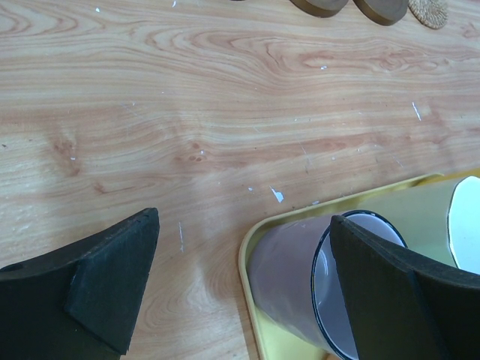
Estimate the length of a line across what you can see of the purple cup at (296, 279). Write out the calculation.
Real span ≈ 7.9 cm
Edge pixels: (287, 224), (307, 341)
Apparent span = √((307 - 287)² + (341 - 224)²) = 119 px
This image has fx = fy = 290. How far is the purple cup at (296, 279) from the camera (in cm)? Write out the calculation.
Distance from the camera = focal length · real span / apparent span = 290 · 7.9 / 119 = 19.3 cm
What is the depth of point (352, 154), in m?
0.31
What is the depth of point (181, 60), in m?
0.25
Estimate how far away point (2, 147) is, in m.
0.18
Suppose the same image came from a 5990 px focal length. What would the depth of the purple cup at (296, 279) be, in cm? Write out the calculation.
Distance from the camera = focal length · real span / apparent span = 5990 · 7.9 / 119 = 397.7 cm
